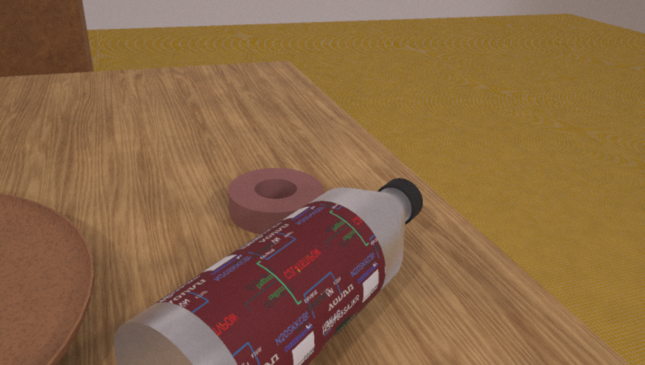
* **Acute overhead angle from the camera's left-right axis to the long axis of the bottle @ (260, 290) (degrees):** 55
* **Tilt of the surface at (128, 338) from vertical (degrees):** 0
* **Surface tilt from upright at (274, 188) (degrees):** 0
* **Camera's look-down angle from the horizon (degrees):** 27
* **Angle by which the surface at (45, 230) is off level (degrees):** 33
